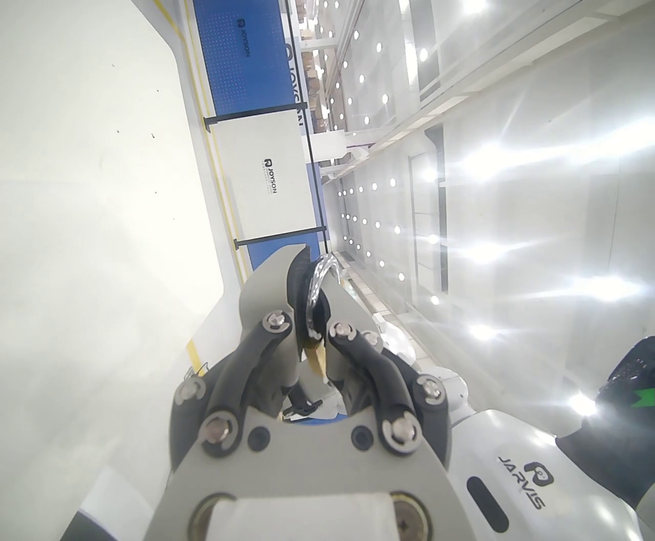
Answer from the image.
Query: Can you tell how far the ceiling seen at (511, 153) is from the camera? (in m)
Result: 3.787
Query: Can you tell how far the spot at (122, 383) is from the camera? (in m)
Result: 0.266
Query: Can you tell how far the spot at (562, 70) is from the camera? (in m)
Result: 2.879
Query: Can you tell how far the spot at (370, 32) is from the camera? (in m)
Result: 6.169
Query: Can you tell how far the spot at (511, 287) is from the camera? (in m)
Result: 4.040
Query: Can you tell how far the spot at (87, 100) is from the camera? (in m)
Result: 0.265
